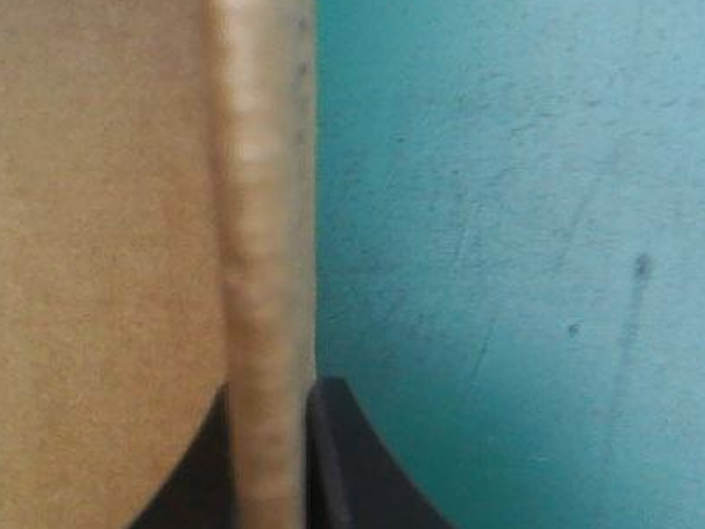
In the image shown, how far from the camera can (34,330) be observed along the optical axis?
0.606ft

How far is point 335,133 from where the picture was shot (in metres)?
0.430

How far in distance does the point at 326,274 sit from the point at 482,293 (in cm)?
7.1

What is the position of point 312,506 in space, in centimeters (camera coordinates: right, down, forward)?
(-0.4, 2.6, 9.6)

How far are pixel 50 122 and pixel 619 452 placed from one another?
266 mm

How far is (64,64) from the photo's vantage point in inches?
6.66

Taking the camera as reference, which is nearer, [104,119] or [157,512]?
[157,512]

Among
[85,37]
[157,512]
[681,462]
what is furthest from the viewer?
[681,462]

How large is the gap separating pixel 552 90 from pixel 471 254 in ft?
0.280

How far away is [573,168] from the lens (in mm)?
393

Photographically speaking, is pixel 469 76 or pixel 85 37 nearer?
pixel 85 37

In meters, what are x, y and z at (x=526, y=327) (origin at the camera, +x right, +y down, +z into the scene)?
(0.073, 0.026, 0.379)

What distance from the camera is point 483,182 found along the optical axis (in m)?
0.403

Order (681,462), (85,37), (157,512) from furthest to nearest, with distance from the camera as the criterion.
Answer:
1. (681,462)
2. (85,37)
3. (157,512)

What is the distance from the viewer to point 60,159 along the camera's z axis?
6.87 inches

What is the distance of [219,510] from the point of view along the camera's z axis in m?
0.086

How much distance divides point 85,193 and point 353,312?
0.235m

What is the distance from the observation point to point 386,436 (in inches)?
15.00

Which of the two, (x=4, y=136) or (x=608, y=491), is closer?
(x=4, y=136)

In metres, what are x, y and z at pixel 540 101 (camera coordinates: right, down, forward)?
(0.086, -0.075, 0.407)

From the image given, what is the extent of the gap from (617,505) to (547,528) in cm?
2.8

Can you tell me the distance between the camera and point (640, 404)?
14.12 inches

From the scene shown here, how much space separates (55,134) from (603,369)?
260 mm
